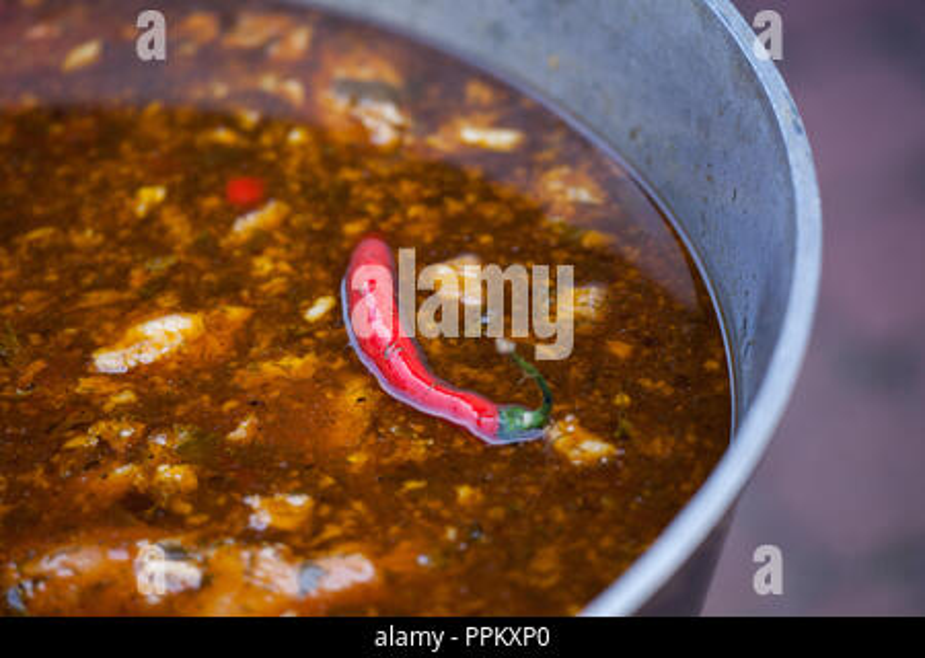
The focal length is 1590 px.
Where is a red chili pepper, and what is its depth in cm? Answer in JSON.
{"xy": [410, 362], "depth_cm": 51.8}
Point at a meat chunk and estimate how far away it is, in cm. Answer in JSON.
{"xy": [149, 342], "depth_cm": 53.6}
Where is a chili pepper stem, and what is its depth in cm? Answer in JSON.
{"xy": [523, 416], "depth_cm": 50.2}
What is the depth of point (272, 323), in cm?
54.3
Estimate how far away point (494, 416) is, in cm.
50.2
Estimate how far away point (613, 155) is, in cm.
61.4
